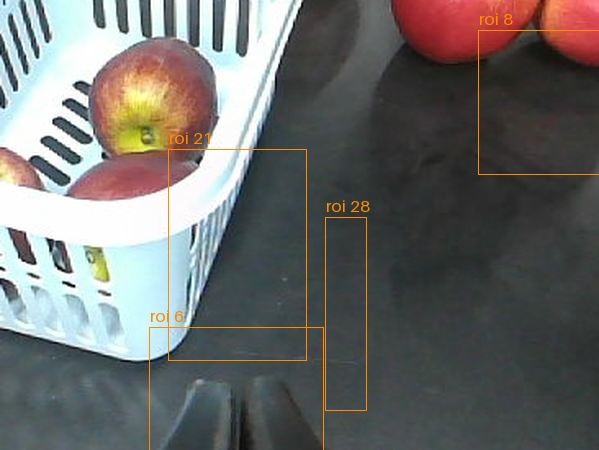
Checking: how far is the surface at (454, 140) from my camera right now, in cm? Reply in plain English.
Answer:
Looking through the camera, the surface at (454, 140) is about 53.8 cm away.
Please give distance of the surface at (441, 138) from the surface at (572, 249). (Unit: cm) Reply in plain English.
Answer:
The direct distance between the surface at (441, 138) and the surface at (572, 249) works out to 10.8 cm.
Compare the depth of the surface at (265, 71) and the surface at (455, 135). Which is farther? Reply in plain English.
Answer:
Of the surface at (265, 71) and the surface at (455, 135), the camera is farther from the surface at (455, 135).
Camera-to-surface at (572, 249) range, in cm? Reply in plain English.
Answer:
The surface at (572, 249) has a depth from the camera of 48.9 cm.
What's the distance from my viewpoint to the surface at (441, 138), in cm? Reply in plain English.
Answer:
The camera is separated from the surface at (441, 138) by 53.8 cm.
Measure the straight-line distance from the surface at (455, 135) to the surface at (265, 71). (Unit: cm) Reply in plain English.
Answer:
The actual distance between the surface at (455, 135) and the surface at (265, 71) is close to 23.9 cm.
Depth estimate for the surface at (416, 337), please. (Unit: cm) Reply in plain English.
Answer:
The distance from the camera to the surface at (416, 337) is 43.6 cm.
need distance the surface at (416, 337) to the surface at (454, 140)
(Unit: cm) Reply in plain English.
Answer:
The surface at (416, 337) and the surface at (454, 140) are 15.8 cm apart.
